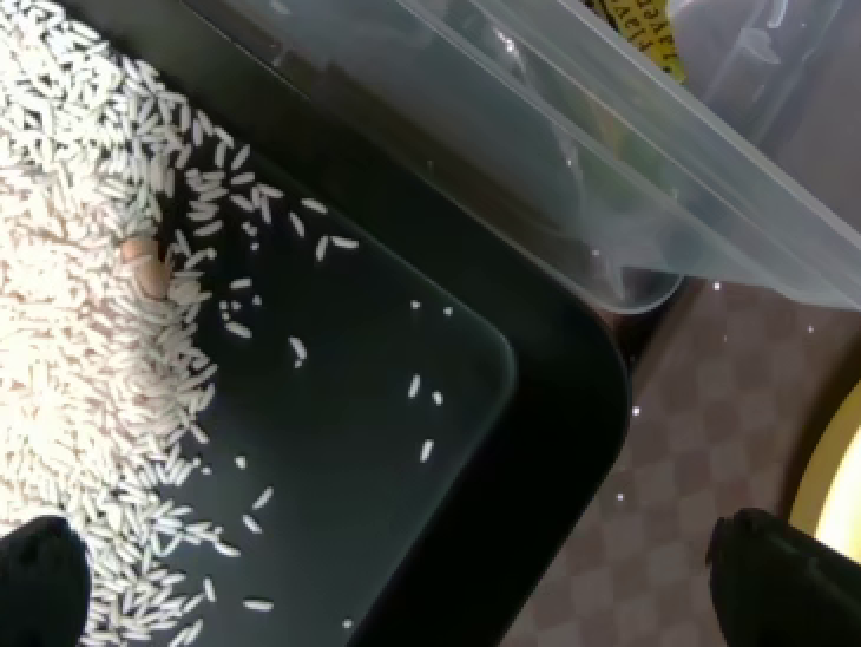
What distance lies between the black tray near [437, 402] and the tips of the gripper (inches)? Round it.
4

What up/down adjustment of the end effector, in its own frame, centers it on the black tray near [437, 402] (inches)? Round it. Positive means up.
-2

